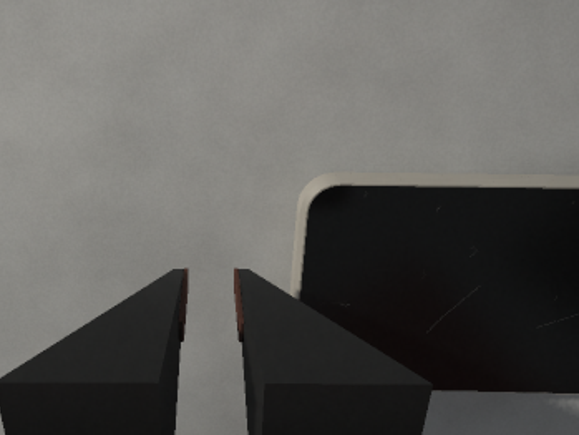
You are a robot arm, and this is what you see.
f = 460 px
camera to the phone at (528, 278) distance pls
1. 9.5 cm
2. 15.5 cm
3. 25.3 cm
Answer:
2
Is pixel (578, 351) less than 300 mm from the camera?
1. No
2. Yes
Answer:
2
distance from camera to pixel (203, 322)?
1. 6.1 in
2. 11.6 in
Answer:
1
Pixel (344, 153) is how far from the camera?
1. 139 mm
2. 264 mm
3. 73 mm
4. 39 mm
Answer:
1
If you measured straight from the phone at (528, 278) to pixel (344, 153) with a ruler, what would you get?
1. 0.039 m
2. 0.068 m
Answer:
2
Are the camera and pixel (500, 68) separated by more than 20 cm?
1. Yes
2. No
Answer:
2
